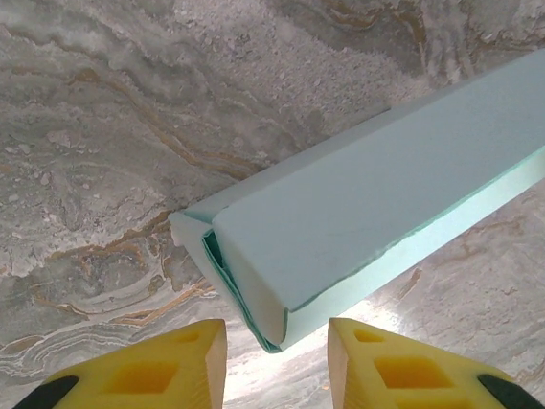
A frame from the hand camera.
> How far does point <123, 212> sit from the box at <391, 209>? Tell me briefly.
Roughly 143 mm in a straight line.
> How far does point <263, 305> sit from point <409, 16>? Tell me briefly.
Roughly 238 mm in a straight line.
> How far does point <436, 56> sit from point <530, 317>? Tell me briefly.
Roughly 206 mm in a straight line.
> How far does point <414, 184> sit from point <367, 179>? Tell me briefly.
Roughly 12 mm in a straight line.
> Estimate the distance from the camera to the box at <391, 209>. Tell me briefly.
Estimated at 95 mm.
> hey which is further back, point <263, 305> or point <436, 56>
Tell me briefly.
Point <436, 56> is the farther one.
